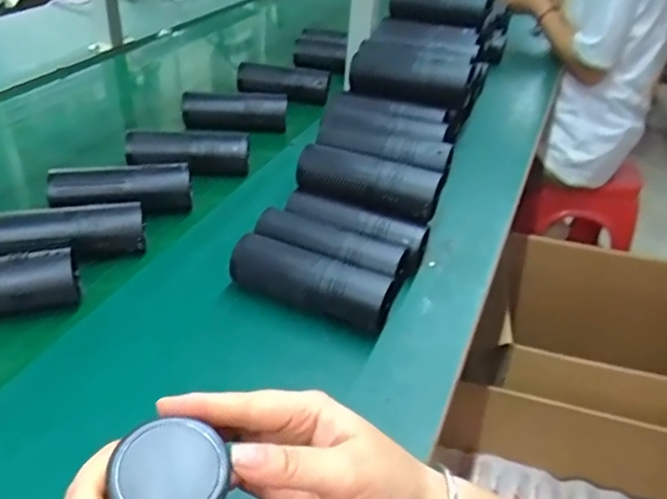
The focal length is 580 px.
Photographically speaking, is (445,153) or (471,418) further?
(471,418)

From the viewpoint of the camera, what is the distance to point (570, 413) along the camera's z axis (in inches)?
39.41

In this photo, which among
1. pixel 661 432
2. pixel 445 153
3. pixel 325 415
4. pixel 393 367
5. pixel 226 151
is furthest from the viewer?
pixel 661 432

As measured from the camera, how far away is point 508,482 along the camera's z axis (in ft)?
3.536

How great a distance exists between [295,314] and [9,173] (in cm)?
199.5

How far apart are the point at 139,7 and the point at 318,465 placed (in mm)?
1531

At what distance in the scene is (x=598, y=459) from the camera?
1041 millimetres

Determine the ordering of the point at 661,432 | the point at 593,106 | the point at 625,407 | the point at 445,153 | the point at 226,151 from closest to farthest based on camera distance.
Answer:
the point at 445,153 → the point at 226,151 → the point at 661,432 → the point at 625,407 → the point at 593,106

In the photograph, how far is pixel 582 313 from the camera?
148.6cm

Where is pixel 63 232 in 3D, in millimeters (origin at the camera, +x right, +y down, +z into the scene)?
(-286, -18, 618)

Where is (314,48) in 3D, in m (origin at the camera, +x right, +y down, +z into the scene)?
(-0.038, -0.409, 1.185)

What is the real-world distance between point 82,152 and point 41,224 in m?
1.782

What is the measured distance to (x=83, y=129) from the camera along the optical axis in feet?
7.188

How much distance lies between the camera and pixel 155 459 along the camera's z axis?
0.267 m

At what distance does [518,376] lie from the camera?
109.7 centimetres

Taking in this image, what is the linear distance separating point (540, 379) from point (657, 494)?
27.7 centimetres

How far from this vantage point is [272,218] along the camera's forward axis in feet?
2.114

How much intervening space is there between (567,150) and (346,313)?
110.4 cm

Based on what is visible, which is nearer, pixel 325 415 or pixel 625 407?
pixel 325 415

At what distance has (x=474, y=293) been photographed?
2.099 ft

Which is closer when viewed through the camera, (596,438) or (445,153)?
(445,153)

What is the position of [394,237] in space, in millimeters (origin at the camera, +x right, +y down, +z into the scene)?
(66, -13, 635)

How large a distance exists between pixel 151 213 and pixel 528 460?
2.634 feet
